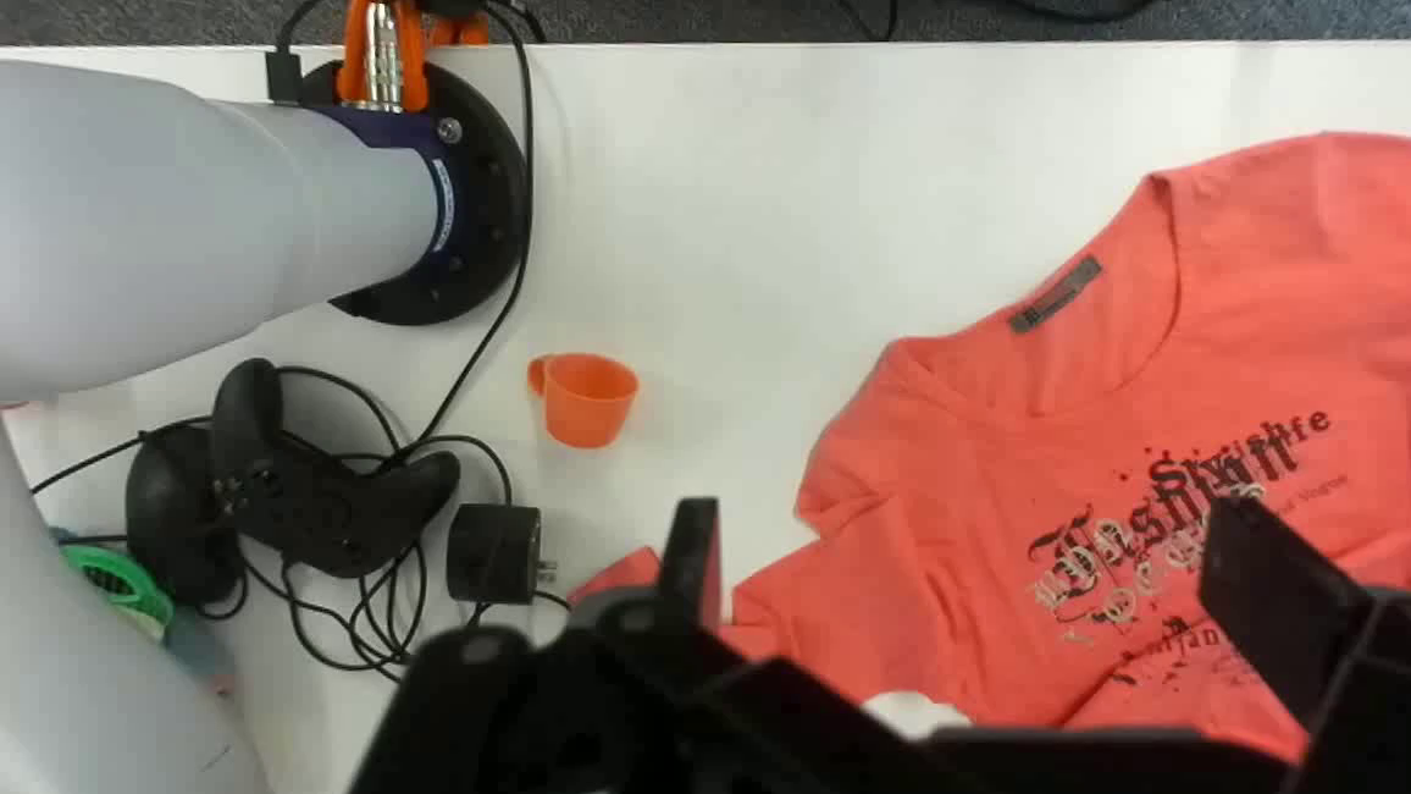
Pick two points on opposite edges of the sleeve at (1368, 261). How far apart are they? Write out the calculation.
True size ≈ 12.0 cm
Edges: (1357, 337), (1387, 135)
Size in the image = √((1387 − 1357)² + (337 − 135)²) = 204 px
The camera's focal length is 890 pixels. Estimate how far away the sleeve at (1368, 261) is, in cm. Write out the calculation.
Distance = focal length × true size / size in the image = 890 × 12.0 / 204 = 52.4 cm
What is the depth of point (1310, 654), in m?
0.127
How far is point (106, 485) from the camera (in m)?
0.604
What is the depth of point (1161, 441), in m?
0.586
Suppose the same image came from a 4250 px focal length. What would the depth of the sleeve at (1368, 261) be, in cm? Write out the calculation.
Distance = focal length × true size / size in the image = 4250 × 12.0 / 204 = 250.0 cm
